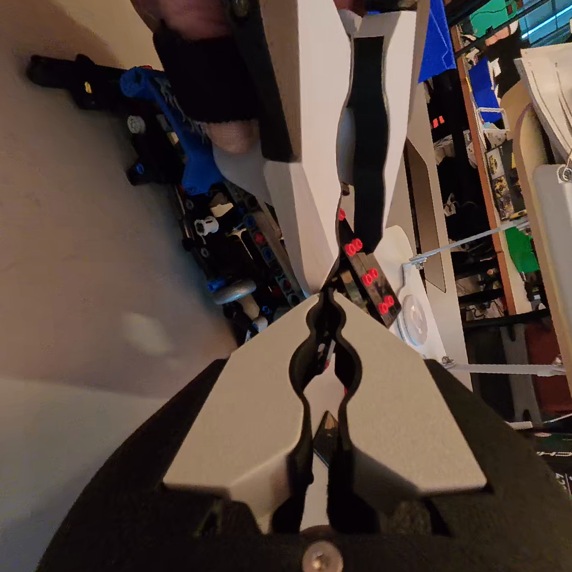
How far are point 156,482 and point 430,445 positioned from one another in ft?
0.178

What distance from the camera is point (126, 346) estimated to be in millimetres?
163

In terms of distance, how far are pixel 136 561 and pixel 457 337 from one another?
585 millimetres

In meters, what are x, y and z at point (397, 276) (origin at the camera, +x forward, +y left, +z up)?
(0.405, -0.138, 0.008)

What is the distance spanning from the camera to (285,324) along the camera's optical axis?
4.28 inches

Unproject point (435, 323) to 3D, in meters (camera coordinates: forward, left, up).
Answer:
(0.461, -0.217, -0.056)

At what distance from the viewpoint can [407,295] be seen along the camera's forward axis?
393 millimetres

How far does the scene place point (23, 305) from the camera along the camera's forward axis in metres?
0.142

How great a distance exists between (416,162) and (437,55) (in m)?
0.172

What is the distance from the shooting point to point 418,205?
547 mm

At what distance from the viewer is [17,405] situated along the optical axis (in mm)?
130

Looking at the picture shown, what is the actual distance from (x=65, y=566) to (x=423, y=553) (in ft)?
0.178

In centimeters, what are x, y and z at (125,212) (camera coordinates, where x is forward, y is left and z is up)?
(18.3, 7.6, 3.3)

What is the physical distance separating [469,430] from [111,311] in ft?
0.501

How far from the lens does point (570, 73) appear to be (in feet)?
0.929

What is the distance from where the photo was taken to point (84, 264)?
16.2 centimetres

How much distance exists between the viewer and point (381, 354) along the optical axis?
9.2 cm
